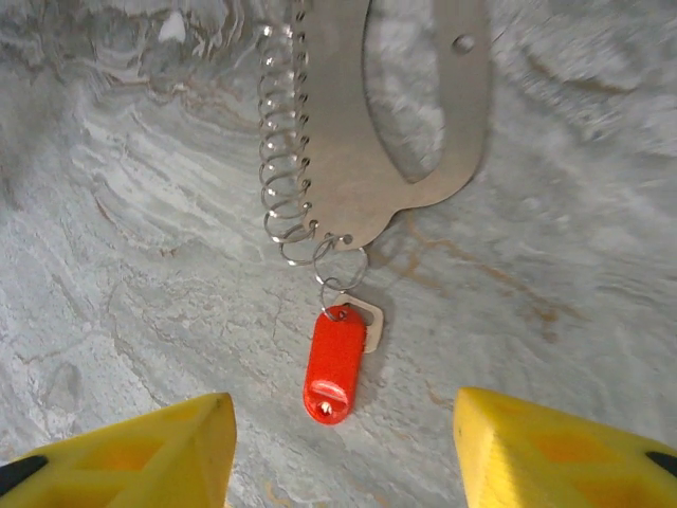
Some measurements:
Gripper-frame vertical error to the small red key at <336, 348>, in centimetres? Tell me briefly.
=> Go 3.3 centimetres down.
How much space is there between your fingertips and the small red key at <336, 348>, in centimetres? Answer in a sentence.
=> The gap between the jaw tips and the small red key at <336, 348> is about 7.3 centimetres.
